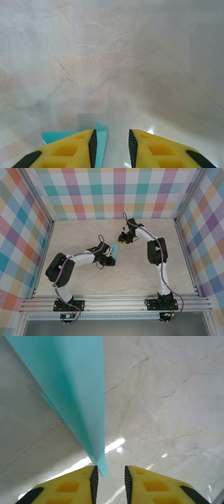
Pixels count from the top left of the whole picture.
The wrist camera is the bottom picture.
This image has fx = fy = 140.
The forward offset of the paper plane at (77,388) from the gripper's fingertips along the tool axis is 1.5 in.
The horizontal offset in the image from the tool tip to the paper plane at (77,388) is 1.0 in to the left.
